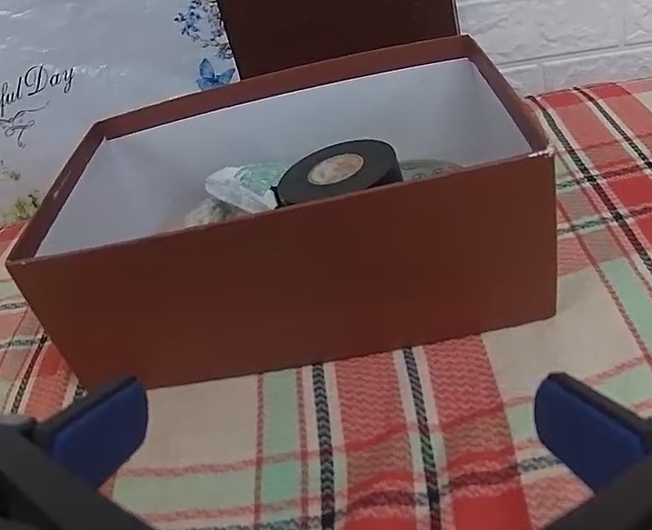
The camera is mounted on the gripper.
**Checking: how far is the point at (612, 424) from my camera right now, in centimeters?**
About 9.9 cm

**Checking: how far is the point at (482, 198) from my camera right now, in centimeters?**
About 27.2 cm

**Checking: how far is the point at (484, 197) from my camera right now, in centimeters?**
About 27.2 cm

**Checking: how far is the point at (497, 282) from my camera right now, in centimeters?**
About 30.5 cm

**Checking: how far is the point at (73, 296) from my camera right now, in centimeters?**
About 30.4 cm

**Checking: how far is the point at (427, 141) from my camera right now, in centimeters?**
About 44.6 cm

